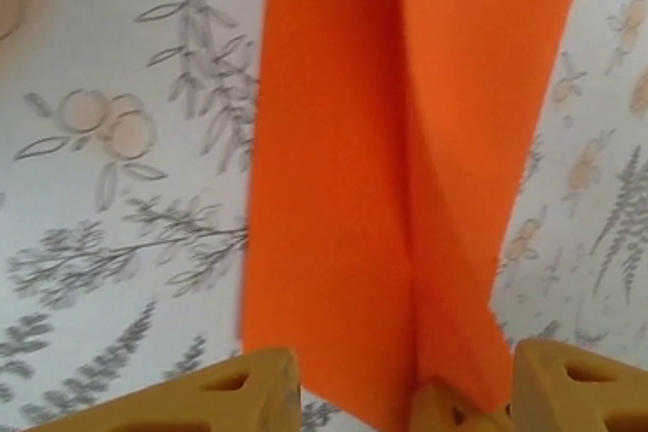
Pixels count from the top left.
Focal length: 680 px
* **the orange sheet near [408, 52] along-axis offset from the gripper tips:** 0.084 m
* **tool-frame planar end effector move to the orange sheet:** 0.001 m right; 0.017 m up
